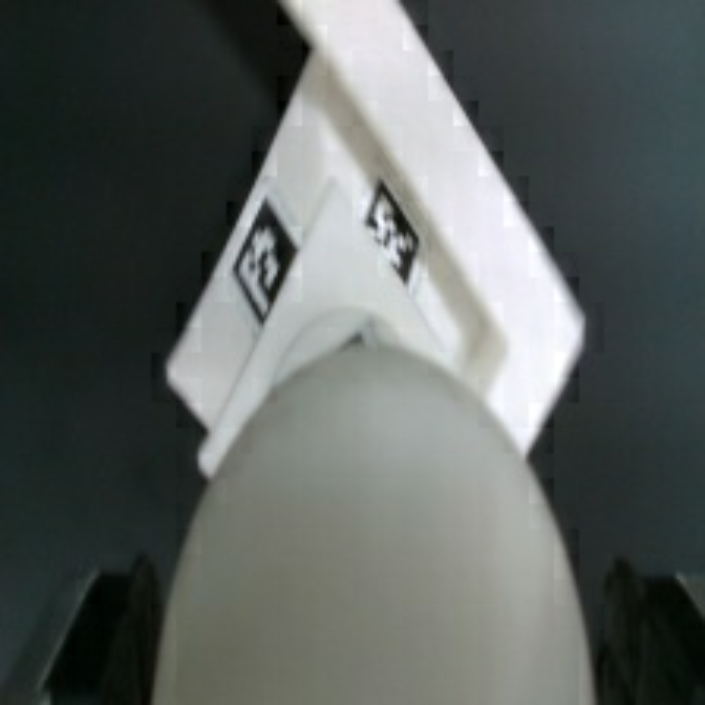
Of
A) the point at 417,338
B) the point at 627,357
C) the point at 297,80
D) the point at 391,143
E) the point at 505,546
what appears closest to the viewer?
the point at 505,546

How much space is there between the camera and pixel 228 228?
184mm

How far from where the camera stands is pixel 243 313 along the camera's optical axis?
0.569 feet

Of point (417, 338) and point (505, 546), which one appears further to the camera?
point (417, 338)

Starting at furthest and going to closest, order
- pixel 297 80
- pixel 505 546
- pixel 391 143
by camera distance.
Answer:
pixel 297 80, pixel 391 143, pixel 505 546

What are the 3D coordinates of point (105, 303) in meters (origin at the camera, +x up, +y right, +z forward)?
(0.009, -0.092, 0.183)

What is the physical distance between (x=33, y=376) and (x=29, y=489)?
0.026 meters

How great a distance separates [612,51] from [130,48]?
177 mm

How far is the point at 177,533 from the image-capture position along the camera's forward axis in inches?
7.80

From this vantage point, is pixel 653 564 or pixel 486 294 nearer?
pixel 486 294

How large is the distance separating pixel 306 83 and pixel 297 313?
0.212ft

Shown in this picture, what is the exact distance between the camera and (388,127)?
0.514ft

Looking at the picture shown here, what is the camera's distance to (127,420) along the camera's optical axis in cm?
19.0

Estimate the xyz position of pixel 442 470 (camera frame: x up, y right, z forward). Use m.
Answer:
(-0.010, 0.012, 0.072)

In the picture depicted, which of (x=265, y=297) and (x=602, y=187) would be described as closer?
(x=265, y=297)

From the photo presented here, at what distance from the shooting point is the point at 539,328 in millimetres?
173

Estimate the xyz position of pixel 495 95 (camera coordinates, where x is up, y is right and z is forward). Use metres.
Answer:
(0.053, 0.052, 0.189)

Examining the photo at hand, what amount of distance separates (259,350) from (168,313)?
2.82 inches

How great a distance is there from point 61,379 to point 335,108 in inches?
4.55

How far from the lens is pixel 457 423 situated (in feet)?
0.248

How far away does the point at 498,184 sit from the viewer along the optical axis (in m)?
0.164

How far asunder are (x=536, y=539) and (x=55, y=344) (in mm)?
176

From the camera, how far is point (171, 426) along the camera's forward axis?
0.192m
